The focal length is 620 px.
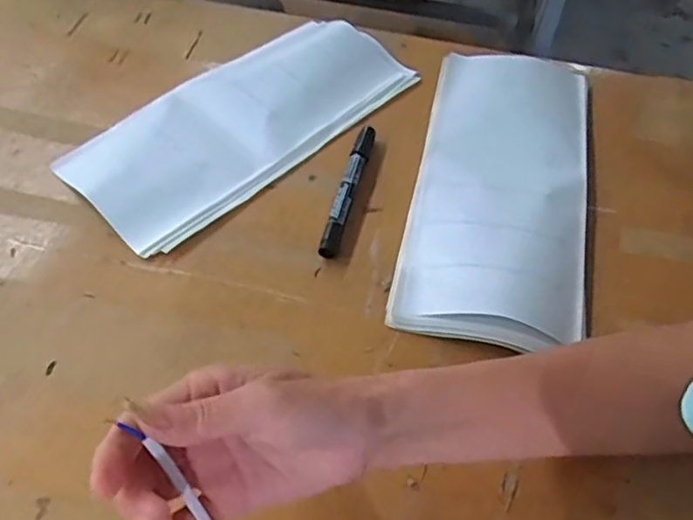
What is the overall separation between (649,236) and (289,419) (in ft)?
1.121

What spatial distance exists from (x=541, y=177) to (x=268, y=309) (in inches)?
9.49

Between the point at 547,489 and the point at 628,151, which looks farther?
the point at 628,151

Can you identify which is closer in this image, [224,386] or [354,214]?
[224,386]

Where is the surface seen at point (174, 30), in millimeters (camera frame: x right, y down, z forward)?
(-175, -234, 628)

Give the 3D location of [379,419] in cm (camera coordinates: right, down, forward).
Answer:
(1.6, 7.9, 30.5)

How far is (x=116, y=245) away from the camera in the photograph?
46.4 cm

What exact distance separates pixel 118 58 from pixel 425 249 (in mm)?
366

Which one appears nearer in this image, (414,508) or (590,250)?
(414,508)

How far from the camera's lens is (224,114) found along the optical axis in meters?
0.533

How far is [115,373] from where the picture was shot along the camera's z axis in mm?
398

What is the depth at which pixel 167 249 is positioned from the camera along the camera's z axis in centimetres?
46.4

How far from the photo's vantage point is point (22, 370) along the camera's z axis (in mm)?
401

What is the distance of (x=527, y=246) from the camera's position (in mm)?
446

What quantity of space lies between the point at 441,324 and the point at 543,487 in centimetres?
11.7

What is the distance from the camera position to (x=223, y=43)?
61.9 cm

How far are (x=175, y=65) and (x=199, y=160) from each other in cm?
15.5

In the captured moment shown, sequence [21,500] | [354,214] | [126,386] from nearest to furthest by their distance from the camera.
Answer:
1. [21,500]
2. [126,386]
3. [354,214]

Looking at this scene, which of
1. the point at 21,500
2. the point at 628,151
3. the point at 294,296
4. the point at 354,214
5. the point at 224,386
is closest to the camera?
the point at 224,386

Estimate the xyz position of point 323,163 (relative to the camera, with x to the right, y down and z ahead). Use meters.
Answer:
(-0.020, -0.082, 0.527)

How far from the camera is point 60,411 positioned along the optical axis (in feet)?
1.263

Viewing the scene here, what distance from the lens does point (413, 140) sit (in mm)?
541

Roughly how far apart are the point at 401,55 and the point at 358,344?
1.119 ft
